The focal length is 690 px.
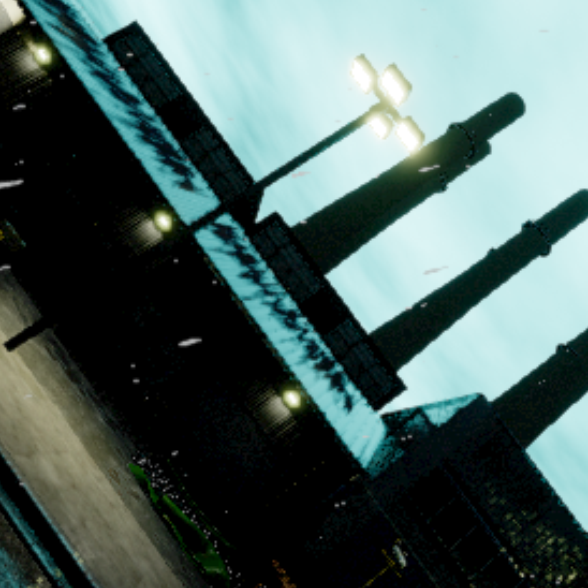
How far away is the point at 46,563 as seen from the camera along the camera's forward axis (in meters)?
8.81

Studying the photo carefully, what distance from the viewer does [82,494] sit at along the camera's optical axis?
1184 cm

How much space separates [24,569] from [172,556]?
27.4ft

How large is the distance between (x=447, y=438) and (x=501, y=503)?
2.81m

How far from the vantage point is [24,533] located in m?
8.85

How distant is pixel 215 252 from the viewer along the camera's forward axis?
25.4m

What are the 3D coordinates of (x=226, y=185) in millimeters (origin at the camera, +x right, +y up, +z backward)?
(-3200, 5289, -34671)

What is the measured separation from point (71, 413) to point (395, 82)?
35.0ft

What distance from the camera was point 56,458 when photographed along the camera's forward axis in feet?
39.2

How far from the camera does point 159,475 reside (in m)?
21.9

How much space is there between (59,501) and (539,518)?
17.1 m

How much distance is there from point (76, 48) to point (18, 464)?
72.3 ft

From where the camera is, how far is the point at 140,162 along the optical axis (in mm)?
24974

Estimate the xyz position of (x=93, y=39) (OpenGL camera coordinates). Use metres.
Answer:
(-8.58, 11.00, -31.29)

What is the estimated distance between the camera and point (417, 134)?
15.5 m

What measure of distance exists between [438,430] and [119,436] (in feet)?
33.1

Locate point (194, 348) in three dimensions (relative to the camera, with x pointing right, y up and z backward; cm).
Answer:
(-414, -240, -2967)

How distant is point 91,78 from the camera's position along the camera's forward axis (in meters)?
26.8
